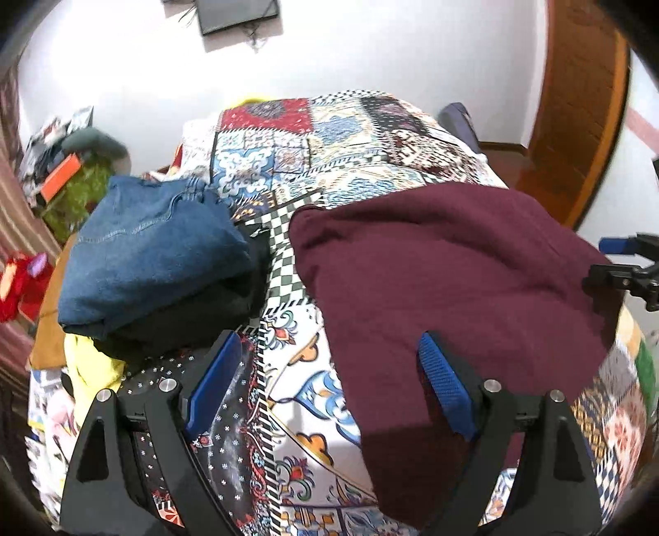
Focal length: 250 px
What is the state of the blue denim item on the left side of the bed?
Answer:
The blue denim item is folded.
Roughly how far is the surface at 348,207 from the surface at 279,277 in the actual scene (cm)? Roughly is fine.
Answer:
14 cm
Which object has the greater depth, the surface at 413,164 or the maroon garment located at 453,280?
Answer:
the surface at 413,164
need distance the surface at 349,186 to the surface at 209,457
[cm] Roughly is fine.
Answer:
41 cm
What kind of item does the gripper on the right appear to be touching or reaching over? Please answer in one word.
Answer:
Fabric
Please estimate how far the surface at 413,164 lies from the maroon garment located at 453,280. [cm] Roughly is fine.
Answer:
39 cm
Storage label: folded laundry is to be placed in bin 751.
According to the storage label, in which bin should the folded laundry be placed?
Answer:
The folded laundry should be placed in bin 751.
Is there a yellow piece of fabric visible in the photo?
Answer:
Yes, on the left side.
